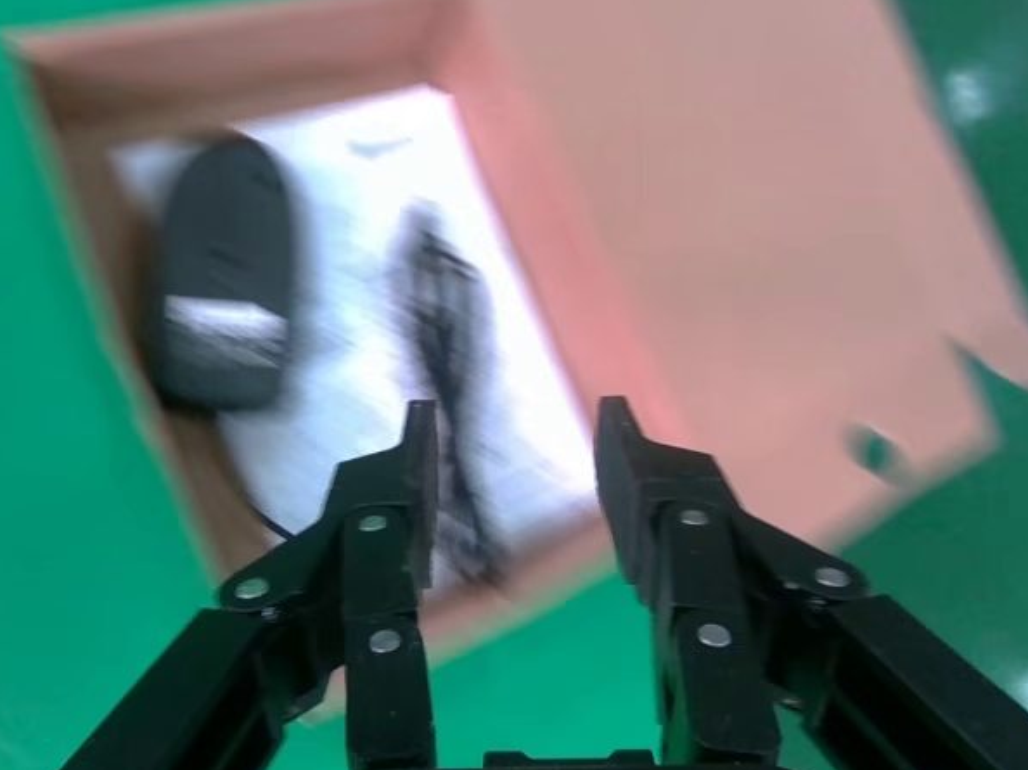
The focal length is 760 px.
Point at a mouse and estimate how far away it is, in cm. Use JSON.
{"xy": [224, 277], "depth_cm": 28.4}
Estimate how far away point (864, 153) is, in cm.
37.0
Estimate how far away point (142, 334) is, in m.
0.28
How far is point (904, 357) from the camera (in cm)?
35.3
